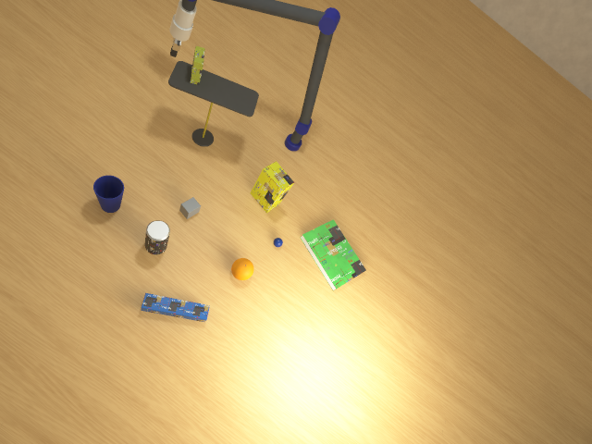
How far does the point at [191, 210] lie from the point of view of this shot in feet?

4.1 feet

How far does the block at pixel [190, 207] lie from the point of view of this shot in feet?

4.1 feet

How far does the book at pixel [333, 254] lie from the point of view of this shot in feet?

4.6 feet

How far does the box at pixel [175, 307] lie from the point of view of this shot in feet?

3.6 feet

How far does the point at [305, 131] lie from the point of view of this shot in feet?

4.8 feet

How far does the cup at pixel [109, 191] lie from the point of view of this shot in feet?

3.9 feet

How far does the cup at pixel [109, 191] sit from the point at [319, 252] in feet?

2.4 feet

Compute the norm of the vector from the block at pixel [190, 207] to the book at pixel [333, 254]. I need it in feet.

1.8 feet

